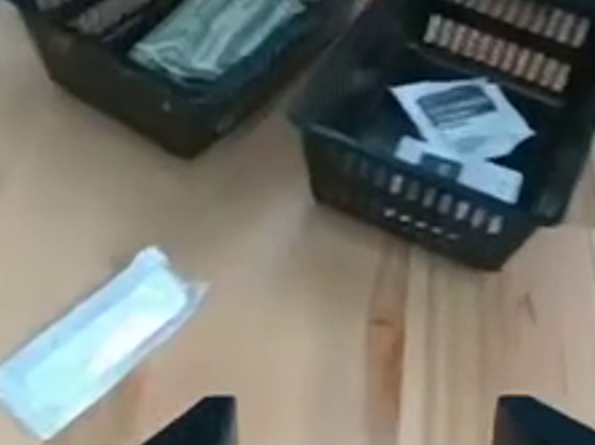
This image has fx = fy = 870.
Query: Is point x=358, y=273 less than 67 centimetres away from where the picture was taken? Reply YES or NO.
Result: YES
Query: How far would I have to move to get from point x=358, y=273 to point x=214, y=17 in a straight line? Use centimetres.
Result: 17.3 centimetres
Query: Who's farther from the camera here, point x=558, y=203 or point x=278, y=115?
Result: point x=278, y=115
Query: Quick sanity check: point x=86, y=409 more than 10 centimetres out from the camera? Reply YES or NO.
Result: YES
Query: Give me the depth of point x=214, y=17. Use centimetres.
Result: 45.6 centimetres
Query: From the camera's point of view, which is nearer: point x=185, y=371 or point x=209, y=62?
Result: point x=185, y=371
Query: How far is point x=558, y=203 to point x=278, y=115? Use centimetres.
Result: 14.8 centimetres
